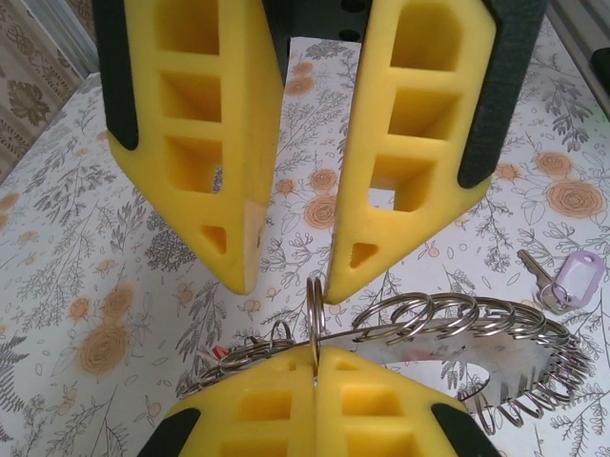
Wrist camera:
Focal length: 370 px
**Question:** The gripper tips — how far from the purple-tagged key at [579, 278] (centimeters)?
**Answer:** 24.5

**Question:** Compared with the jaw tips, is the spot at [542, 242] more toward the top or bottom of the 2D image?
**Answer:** top

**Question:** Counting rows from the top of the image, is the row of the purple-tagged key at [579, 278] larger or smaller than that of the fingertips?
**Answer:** smaller

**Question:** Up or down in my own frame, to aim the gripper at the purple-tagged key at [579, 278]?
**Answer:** down

